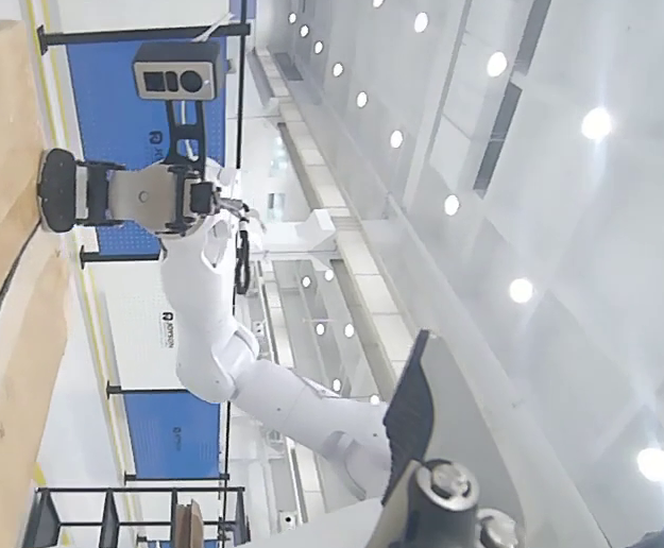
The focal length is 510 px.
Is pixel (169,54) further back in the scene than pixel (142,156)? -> no
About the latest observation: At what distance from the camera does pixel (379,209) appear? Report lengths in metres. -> roughly 7.32 m
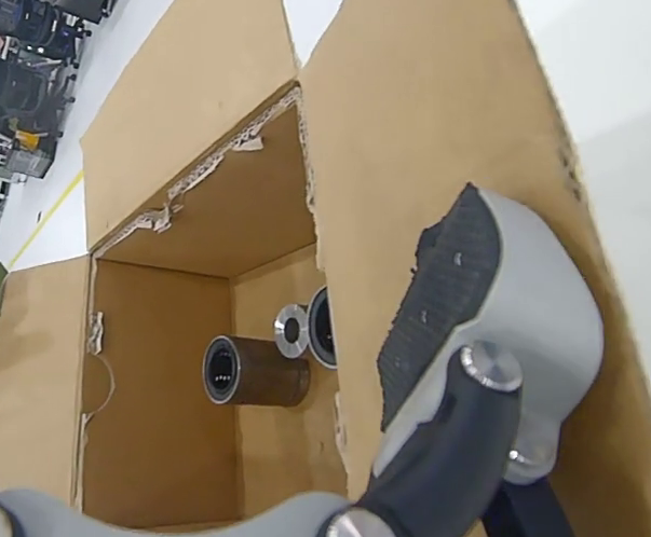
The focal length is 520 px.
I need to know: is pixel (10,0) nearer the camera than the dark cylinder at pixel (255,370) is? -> no
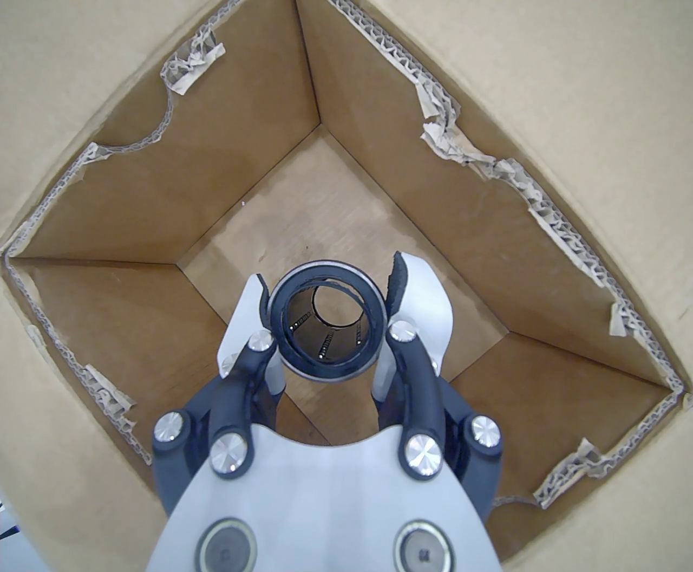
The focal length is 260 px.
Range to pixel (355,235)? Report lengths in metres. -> roughly 0.26 m
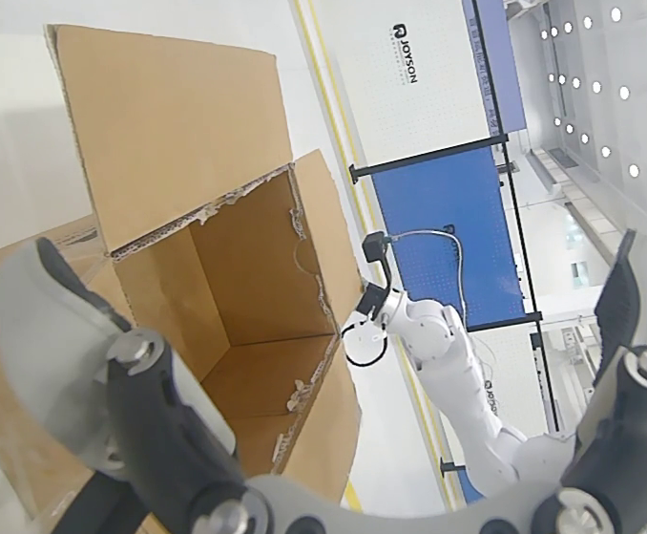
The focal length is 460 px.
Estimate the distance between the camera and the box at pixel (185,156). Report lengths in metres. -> roughly 0.33 m
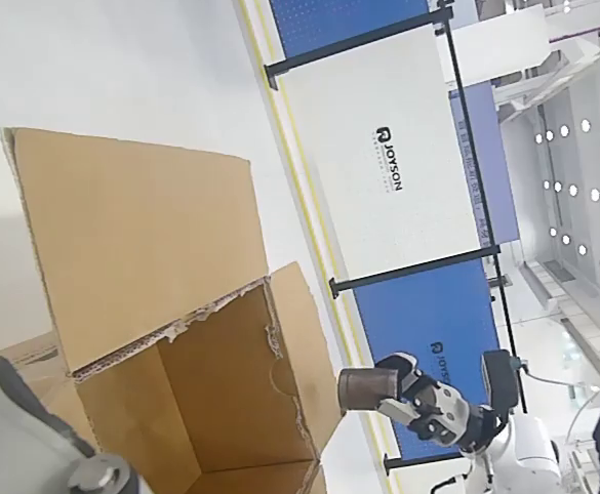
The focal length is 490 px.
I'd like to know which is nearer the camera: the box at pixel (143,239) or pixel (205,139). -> the box at pixel (143,239)
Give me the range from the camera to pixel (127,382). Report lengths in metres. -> roughly 0.53 m
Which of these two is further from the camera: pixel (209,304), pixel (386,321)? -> pixel (386,321)
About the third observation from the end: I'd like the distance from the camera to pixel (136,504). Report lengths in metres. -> roughly 0.12 m
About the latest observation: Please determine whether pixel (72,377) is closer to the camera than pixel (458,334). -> yes
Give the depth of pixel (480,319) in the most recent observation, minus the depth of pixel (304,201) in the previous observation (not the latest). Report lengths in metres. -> 2.50 m
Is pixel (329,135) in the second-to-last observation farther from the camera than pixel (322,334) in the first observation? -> no
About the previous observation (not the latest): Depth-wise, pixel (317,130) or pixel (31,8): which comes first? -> pixel (31,8)
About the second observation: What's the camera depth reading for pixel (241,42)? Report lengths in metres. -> roughly 0.27 m
